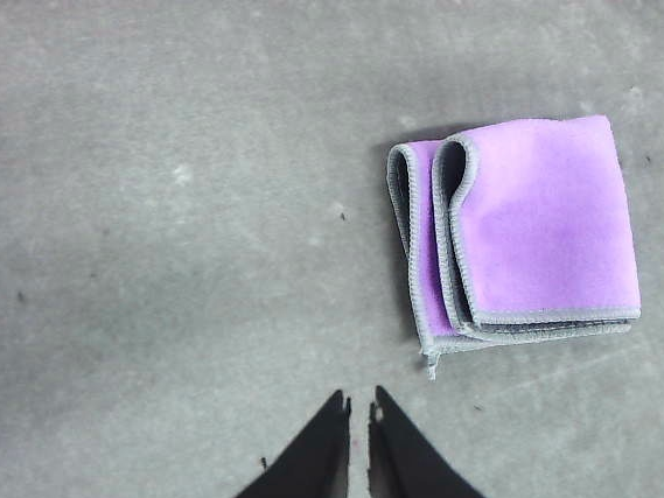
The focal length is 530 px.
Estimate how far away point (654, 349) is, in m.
0.328
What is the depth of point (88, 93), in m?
0.250
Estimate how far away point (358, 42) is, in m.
0.304
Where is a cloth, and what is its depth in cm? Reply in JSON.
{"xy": [530, 228], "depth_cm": 28.5}
